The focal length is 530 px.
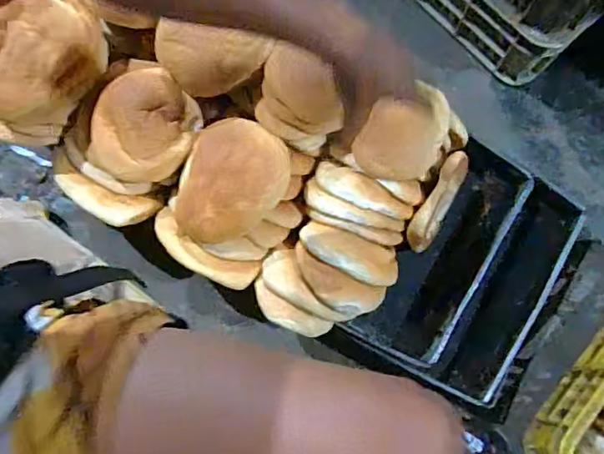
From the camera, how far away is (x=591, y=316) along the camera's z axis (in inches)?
34.54

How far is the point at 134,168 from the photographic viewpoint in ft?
2.347

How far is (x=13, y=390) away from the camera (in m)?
0.377

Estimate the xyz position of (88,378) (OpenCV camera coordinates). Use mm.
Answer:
(-149, 106, 369)

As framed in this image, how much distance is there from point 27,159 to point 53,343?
0.641 m

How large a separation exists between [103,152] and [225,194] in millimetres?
183

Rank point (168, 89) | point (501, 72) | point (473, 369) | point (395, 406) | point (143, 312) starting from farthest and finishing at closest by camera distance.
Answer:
point (501, 72)
point (473, 369)
point (168, 89)
point (143, 312)
point (395, 406)

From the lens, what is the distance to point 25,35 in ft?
2.129

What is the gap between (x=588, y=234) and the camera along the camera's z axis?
915mm

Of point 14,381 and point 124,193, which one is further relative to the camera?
point 124,193

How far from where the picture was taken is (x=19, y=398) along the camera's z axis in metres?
0.375

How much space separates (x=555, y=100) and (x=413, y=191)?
1.338 feet

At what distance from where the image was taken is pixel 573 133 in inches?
38.13

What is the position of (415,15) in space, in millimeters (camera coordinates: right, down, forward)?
(215, -403, 1005)

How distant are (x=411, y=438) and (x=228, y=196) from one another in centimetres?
42.4

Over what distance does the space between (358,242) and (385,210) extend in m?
0.063

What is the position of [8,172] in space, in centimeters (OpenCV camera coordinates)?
(-51.1, -9.5, 91.9)

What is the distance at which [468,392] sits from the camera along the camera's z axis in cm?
80.0

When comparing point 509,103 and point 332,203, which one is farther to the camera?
point 509,103

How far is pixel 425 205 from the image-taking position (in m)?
0.776

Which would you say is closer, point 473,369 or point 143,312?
point 143,312

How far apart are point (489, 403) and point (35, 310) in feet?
2.085

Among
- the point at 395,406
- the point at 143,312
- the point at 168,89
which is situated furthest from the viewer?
the point at 168,89
